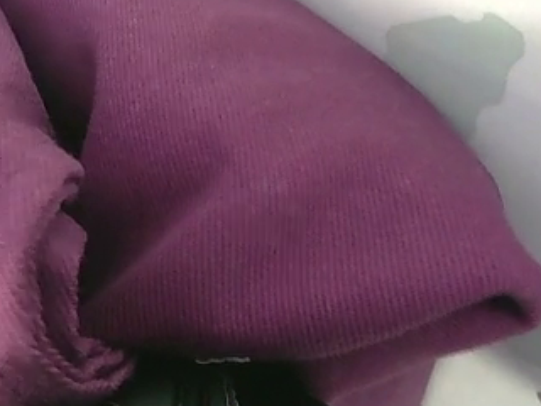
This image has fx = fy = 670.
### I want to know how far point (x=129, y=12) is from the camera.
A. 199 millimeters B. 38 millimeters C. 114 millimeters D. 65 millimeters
C. 114 millimeters

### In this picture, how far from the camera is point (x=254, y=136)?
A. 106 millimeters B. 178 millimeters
A. 106 millimeters

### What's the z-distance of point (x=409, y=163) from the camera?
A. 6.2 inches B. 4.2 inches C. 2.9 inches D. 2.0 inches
B. 4.2 inches

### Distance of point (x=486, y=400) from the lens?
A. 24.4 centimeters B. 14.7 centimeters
B. 14.7 centimeters

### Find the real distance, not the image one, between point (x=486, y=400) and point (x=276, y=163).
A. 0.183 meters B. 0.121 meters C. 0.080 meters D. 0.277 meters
C. 0.080 meters

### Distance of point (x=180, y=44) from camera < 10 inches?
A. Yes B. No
A. Yes

